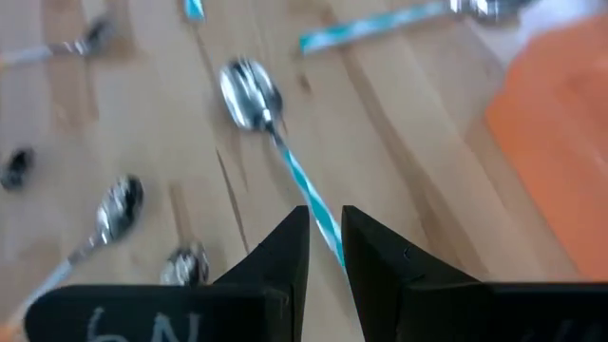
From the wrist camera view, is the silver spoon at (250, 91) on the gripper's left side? yep
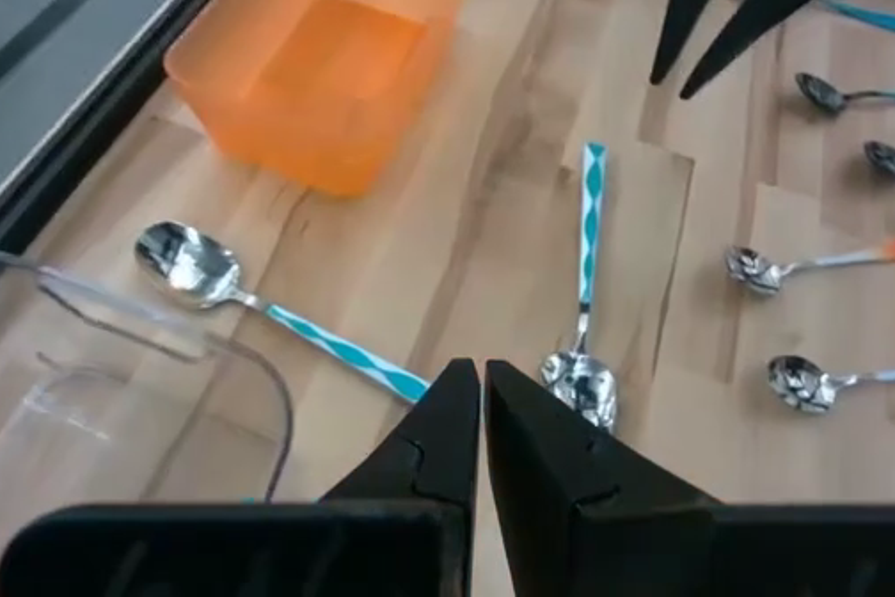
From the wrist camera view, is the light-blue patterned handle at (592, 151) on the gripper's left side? nope
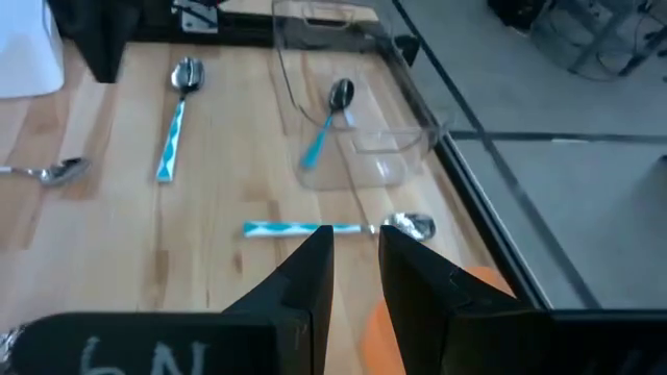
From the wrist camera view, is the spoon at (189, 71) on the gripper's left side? yep
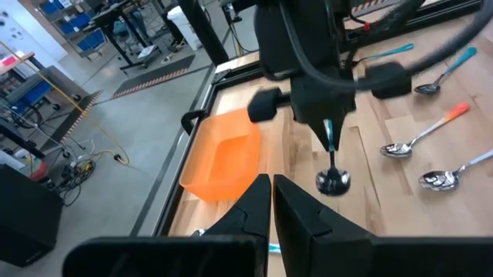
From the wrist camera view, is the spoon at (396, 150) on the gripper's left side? nope
